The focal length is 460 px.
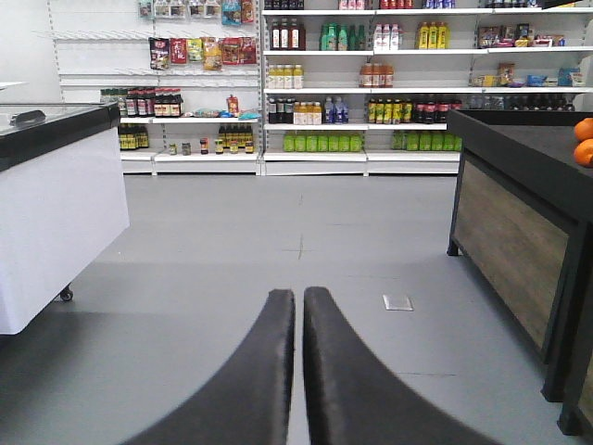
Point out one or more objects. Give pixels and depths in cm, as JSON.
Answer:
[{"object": "dark wood-panelled display stand", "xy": [519, 212], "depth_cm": 159.8}]

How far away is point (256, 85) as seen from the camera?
408.4 cm

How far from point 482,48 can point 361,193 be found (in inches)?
64.38

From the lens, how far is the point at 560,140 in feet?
5.139

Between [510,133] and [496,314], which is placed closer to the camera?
[510,133]

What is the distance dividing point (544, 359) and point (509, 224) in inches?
19.18

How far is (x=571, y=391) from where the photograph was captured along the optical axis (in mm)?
1249

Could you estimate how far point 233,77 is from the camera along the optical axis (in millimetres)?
4065

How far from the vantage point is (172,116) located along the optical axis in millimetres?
3937

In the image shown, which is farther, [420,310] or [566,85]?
[566,85]

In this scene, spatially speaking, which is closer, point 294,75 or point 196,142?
point 294,75

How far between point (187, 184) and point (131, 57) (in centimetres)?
131.2

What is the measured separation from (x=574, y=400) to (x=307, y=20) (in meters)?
3.446

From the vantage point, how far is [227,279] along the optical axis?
2.176m

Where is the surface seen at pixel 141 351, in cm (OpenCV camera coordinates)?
(-55.0, 52.0, 166.1)

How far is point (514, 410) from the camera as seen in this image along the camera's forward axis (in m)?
1.376

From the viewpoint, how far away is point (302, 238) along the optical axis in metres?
2.646

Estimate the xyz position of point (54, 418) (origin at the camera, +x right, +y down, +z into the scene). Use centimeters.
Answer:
(-70.6, 62.3, 136.2)
